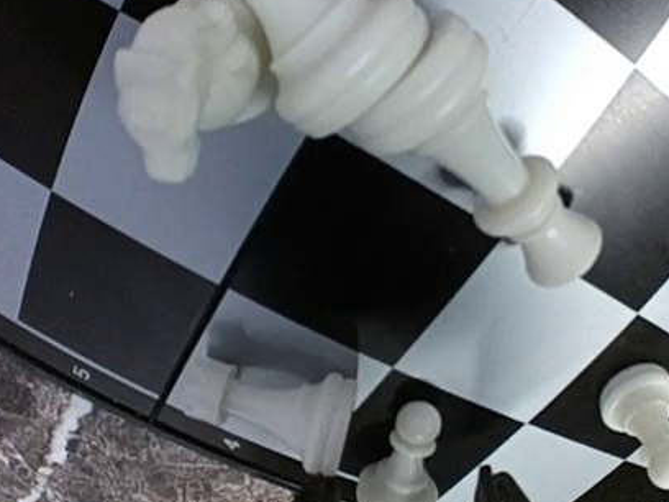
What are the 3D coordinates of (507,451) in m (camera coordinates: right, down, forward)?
(0.035, 0.042, 0.108)

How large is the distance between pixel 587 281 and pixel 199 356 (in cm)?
6.8

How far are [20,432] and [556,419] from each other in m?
0.142

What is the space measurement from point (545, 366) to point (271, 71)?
0.070 m

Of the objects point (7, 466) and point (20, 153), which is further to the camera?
point (7, 466)

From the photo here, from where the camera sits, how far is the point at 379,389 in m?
0.100

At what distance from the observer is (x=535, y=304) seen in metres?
0.089

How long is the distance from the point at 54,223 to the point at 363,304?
53 mm

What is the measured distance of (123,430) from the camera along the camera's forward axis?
0.445ft

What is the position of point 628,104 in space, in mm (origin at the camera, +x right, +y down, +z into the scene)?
(42, -20, 70)

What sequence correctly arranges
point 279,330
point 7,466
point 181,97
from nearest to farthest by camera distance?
point 181,97 → point 279,330 → point 7,466

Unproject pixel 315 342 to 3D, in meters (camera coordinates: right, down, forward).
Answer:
(-0.003, 0.015, 0.095)

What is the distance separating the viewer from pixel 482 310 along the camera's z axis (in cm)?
9.0

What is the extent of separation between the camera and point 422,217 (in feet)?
0.268

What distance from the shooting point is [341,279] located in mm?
88

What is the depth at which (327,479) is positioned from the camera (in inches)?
3.63

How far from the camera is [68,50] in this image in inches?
2.81

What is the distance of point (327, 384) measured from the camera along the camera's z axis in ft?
0.300

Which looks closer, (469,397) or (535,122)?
(535,122)

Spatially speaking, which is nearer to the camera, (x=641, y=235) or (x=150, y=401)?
(x=641, y=235)

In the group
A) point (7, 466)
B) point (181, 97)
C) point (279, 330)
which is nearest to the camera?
point (181, 97)

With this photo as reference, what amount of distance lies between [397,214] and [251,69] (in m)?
0.032
